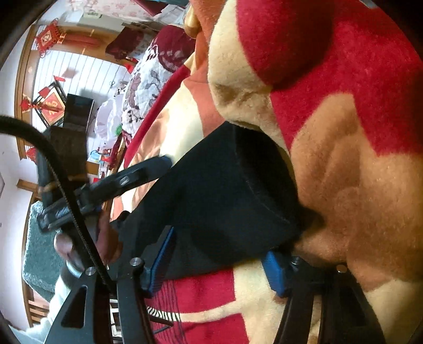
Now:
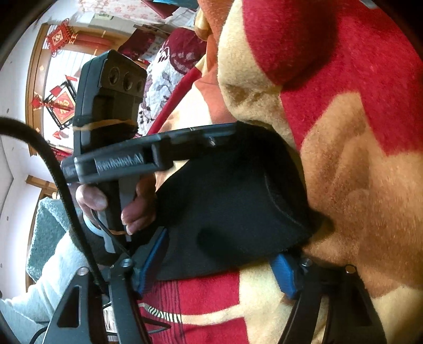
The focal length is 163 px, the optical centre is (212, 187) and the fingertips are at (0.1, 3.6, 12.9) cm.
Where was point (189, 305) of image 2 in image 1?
[186, 303]
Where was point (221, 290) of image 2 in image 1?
[217, 287]
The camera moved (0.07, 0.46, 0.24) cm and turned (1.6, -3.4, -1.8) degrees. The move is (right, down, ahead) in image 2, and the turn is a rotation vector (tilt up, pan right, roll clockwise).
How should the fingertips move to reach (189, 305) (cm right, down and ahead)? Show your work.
Same point in image 1: (186, 303)
Lens distortion: too large to triangulate
Depth by eye ≈ 13.6 cm
Right of the camera ≈ -2.5 cm
Down from the camera ≈ 12.3 cm
From the fingertips = (right, down, depth) - fingertips = (-2.5, 12.3, 13.6) - (0.1, 3.6, 12.9) = (-2.6, 8.7, 0.7) cm
Between the fingers? no
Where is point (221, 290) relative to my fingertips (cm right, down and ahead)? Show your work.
Same point in image 1: (217, 287)
Lens distortion: too large to triangulate
Depth by eye ≈ 11.5 cm
Right of the camera ≈ 0.8 cm
Down from the camera ≈ 8.5 cm
From the fingertips = (right, down, depth) - fingertips = (0.8, 8.5, 11.5) - (0.1, 3.6, 12.9) = (0.7, 4.9, -1.4) cm
Between the fingers? no
